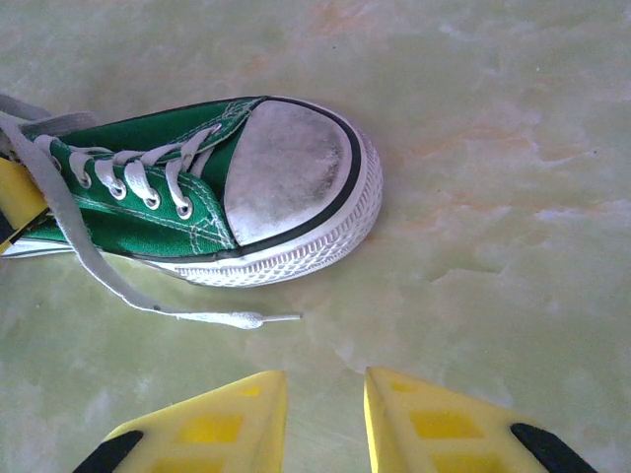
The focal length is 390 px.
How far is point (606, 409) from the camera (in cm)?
13.1
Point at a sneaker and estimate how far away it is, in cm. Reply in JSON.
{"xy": [246, 191], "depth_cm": 14.9}
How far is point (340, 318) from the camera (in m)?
0.167
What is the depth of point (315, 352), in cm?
16.5
